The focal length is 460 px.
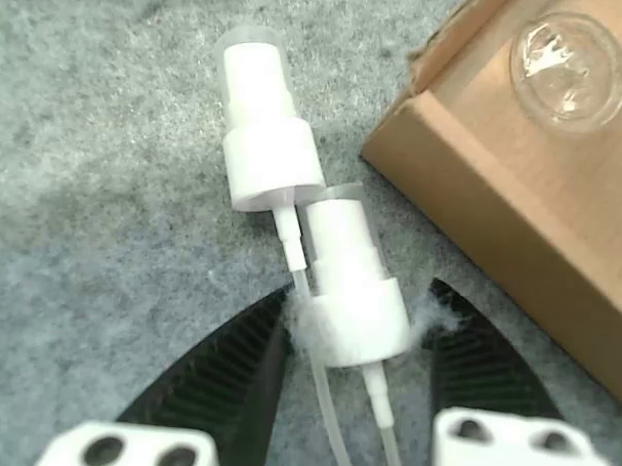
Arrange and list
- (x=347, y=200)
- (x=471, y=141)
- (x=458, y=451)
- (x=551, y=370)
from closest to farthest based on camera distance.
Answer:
(x=458, y=451) < (x=471, y=141) < (x=347, y=200) < (x=551, y=370)

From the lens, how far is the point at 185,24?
12.9cm

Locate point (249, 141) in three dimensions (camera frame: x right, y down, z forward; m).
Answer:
(-0.015, -0.022, 0.110)

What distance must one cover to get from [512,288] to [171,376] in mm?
91

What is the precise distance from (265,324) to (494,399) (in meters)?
0.05

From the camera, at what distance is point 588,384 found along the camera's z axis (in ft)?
0.46

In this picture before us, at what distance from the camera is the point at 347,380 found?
125 millimetres

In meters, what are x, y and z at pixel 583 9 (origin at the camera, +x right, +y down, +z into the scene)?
(0.092, -0.075, 0.155)

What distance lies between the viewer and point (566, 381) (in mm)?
138

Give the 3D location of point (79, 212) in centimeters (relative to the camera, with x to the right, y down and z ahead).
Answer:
(-5.8, -0.5, 11.7)

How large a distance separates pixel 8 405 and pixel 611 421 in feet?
0.54

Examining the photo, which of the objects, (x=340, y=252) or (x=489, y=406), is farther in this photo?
(x=340, y=252)

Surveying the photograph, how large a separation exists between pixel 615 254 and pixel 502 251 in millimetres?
58

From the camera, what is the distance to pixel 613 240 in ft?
0.48

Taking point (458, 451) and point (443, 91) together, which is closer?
point (458, 451)

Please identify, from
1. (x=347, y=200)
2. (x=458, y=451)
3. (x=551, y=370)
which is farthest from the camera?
(x=551, y=370)

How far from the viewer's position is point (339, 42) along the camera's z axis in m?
0.14

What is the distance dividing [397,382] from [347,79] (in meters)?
0.09

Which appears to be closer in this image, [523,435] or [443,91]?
[523,435]

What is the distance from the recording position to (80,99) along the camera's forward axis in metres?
0.12

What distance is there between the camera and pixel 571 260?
95 millimetres

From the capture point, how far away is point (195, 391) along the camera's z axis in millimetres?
92

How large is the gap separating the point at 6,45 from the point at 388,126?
100mm
